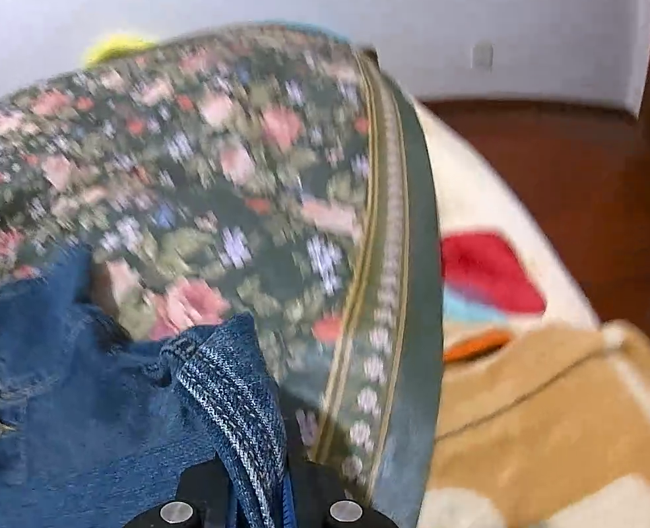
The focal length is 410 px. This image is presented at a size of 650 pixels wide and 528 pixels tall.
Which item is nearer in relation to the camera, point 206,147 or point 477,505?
point 477,505

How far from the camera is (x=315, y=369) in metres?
0.223

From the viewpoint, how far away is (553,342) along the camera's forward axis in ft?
0.687

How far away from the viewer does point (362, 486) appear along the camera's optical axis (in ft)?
0.583

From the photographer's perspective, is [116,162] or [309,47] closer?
[116,162]

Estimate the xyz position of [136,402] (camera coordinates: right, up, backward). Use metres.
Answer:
(-0.099, -0.072, -0.188)

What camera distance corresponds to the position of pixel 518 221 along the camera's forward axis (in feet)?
1.205

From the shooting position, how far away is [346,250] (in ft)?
0.939

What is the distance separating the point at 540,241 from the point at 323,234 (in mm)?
218

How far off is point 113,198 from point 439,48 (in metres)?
1.362

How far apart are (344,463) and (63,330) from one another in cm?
18.4

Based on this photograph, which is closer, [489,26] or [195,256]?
[195,256]

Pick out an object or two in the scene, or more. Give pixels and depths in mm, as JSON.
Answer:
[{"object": "denim jacket", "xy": [14, 445], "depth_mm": 178}, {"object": "tan blanket", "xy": [562, 445], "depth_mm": 170}]

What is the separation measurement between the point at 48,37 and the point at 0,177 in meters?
0.969

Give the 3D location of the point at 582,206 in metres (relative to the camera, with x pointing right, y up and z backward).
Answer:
(0.815, 0.211, -1.089)

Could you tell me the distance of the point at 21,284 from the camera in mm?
212

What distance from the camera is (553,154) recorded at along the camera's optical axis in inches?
50.37

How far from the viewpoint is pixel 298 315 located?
0.815ft
